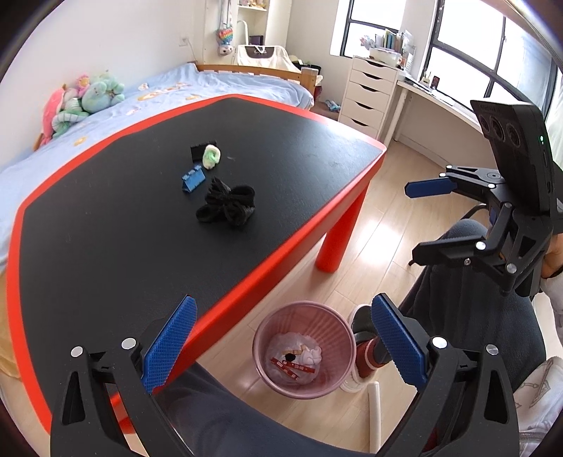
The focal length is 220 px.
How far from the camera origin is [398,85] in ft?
3.39

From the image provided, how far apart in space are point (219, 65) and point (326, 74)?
3.900 ft

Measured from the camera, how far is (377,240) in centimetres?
85.1

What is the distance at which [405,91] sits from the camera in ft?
3.39

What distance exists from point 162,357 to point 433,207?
140.9 centimetres

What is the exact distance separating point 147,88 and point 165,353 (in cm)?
162.4

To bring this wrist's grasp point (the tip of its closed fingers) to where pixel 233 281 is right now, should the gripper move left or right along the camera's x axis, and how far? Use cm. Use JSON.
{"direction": "left", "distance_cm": 4.2}

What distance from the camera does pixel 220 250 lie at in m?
0.20

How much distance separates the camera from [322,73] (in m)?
1.72

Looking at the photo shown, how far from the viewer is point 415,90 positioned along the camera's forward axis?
970 mm

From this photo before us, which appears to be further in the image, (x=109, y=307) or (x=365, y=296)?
(x=365, y=296)

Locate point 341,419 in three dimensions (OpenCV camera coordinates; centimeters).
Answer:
(15.8, 50.2, 42.7)

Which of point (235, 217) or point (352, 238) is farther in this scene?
point (352, 238)

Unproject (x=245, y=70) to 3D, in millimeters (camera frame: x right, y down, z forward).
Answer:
(-235, -1017, 1009)

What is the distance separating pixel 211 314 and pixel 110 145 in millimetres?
448

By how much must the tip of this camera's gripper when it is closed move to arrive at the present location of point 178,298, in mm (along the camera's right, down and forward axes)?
(-86, 15, 29)

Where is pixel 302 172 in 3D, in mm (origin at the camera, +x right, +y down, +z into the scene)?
(25, -90, 289)

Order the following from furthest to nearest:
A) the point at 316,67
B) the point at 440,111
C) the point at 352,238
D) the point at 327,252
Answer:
the point at 316,67, the point at 440,111, the point at 352,238, the point at 327,252

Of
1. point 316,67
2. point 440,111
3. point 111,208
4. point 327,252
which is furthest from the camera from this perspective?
point 316,67

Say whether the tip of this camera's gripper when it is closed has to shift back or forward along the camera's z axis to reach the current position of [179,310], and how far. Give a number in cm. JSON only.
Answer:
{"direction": "back", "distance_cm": 3.7}

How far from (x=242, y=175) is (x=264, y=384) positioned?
0.52 meters

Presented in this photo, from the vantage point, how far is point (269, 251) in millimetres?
200

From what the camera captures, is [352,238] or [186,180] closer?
[186,180]

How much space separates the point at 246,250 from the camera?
0.651ft

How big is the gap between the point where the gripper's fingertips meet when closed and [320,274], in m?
0.61

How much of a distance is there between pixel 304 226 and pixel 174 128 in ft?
1.19

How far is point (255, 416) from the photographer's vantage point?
23.5 cm
